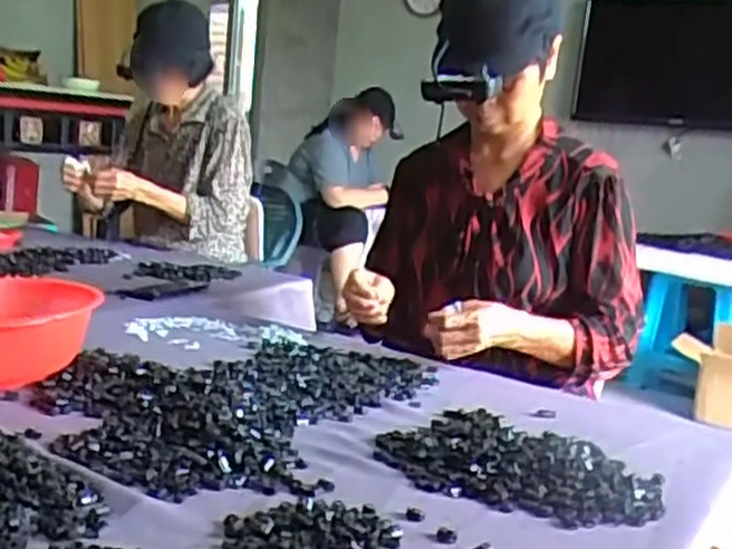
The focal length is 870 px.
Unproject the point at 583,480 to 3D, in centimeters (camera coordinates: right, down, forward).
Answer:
(19.8, 18.8, 80.8)

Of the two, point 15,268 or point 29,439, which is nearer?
point 29,439

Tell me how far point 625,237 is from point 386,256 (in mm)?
365

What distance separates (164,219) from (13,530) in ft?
4.648

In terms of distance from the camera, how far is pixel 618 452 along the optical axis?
0.930 meters

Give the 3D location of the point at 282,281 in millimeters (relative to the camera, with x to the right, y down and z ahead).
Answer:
(-172, 15, 1800)

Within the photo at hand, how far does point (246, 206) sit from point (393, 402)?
1203mm

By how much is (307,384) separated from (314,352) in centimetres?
16.1

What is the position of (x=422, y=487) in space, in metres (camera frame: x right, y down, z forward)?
(0.050, 0.191, 0.786)

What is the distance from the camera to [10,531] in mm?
613

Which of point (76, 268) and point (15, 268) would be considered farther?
point (76, 268)

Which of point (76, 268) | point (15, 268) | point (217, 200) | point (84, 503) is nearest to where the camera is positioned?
point (84, 503)

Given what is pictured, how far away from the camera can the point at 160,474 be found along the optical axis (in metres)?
0.735

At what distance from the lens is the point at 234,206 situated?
208.6 centimetres

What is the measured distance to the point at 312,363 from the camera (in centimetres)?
113.9

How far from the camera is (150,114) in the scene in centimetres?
211.5

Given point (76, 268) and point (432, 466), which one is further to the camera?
point (76, 268)

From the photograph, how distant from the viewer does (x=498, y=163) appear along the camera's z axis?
1310 millimetres

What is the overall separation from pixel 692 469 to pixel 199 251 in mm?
1343

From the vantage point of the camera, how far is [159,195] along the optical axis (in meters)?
1.906

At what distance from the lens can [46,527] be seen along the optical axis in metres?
0.625

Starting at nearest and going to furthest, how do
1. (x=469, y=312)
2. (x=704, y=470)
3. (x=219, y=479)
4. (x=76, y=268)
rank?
(x=219, y=479), (x=704, y=470), (x=469, y=312), (x=76, y=268)

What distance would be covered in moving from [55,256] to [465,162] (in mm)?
850
